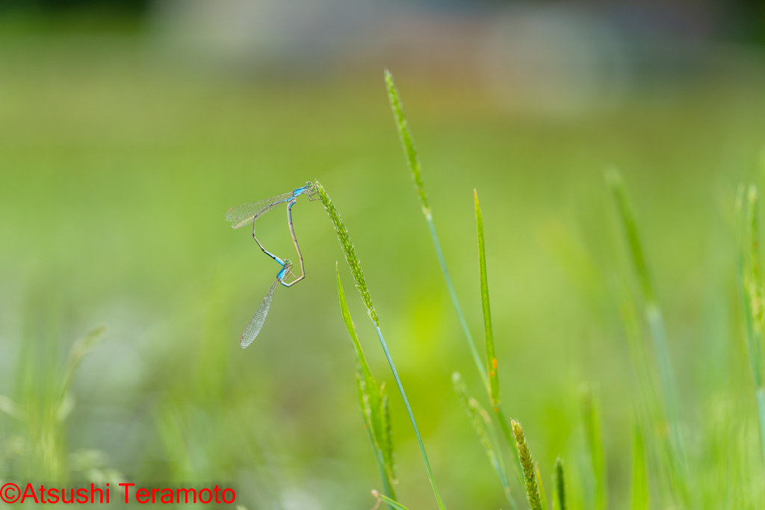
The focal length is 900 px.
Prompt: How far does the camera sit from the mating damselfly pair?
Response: around 21.1 centimetres

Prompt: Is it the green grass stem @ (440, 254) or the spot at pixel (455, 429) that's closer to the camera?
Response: the green grass stem @ (440, 254)

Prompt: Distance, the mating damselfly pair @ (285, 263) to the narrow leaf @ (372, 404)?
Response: around 5.5 centimetres

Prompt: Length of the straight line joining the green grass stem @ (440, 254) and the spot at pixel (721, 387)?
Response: around 9.4 centimetres

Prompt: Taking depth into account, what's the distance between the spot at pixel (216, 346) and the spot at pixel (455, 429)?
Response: around 8.5 centimetres

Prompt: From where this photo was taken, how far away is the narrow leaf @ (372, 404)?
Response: around 16.6 centimetres

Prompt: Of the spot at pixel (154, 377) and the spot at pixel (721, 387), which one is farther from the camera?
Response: the spot at pixel (154, 377)

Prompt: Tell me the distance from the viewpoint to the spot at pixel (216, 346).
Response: around 21.9 centimetres

